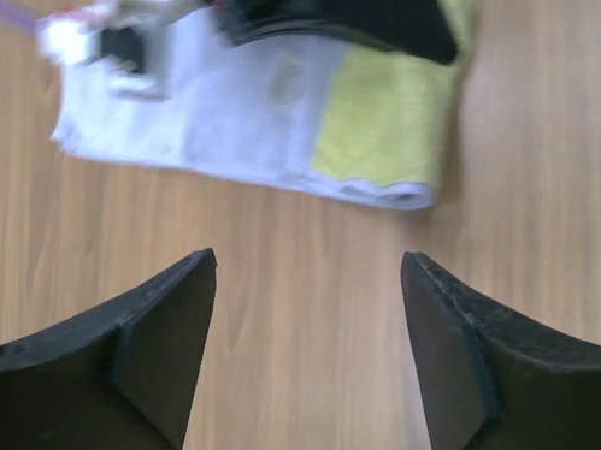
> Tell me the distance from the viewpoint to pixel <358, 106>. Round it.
Roughly 27 centimetres
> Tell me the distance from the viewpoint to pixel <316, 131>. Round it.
Roughly 29 centimetres
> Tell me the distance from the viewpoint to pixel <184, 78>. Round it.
Roughly 34 centimetres
